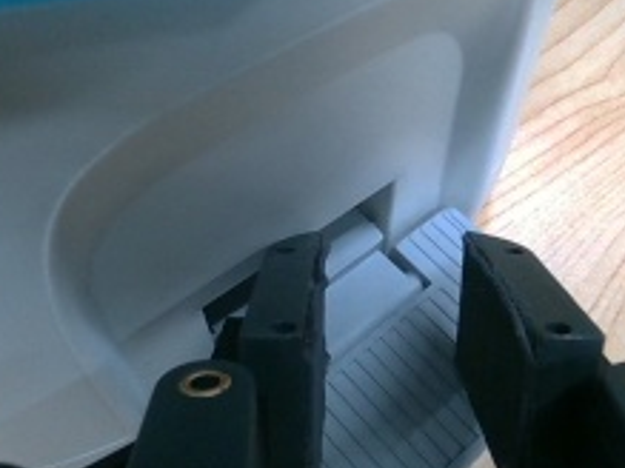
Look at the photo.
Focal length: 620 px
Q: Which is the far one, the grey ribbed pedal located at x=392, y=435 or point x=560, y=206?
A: Point x=560, y=206
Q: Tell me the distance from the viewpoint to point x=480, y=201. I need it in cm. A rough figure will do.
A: 13 cm
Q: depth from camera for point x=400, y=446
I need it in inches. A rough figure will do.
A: 4 in
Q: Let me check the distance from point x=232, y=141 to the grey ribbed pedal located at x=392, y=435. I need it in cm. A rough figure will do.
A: 5 cm
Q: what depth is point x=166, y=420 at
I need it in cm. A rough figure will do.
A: 6 cm
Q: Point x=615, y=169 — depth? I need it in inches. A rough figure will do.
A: 6 in
